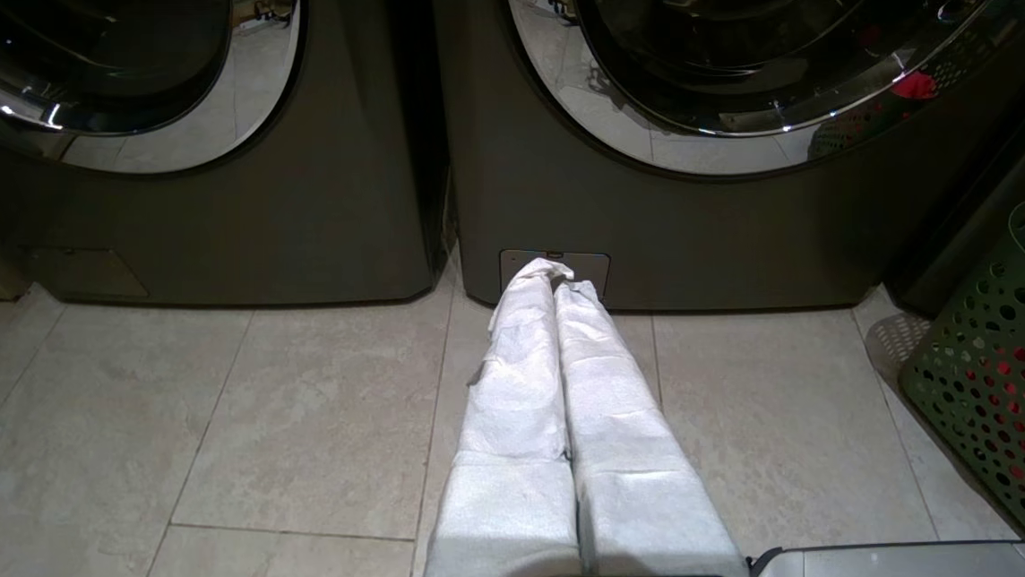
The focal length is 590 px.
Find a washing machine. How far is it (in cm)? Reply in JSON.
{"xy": [715, 143], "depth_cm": 70.4}
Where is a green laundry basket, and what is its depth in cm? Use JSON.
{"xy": [986, 376], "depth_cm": 70.4}
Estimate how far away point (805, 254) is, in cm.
83.7
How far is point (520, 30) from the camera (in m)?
0.61
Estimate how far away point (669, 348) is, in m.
0.92
